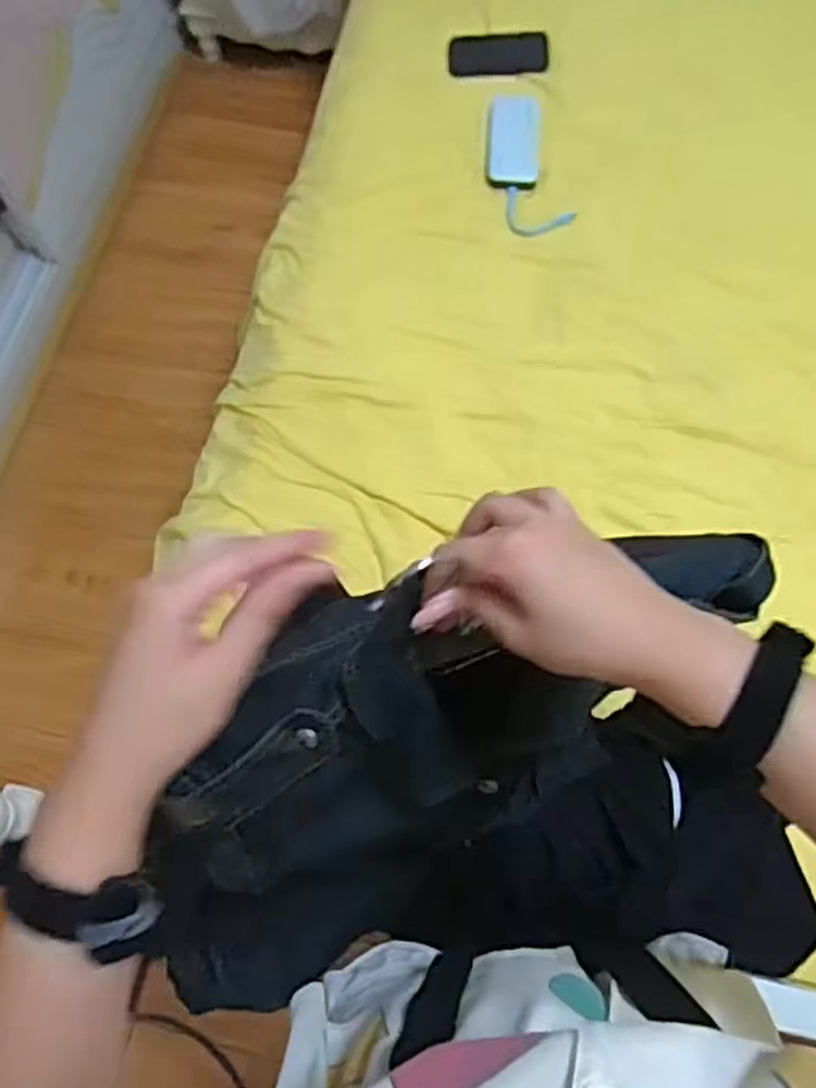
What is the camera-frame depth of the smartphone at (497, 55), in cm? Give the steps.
Opposite edges: (447, 58), (549, 52)
Real size parallel to the image plane ≈ 16.3 cm
Size in pixels = sqrt((549 - 447)^2 + (58 - 52)^2) = 102 px
Focal length ≈ 820 px
Distance from the camera = focal length * real size / size in pixels = 820 * 16.3 / 102 = 131.0 cm
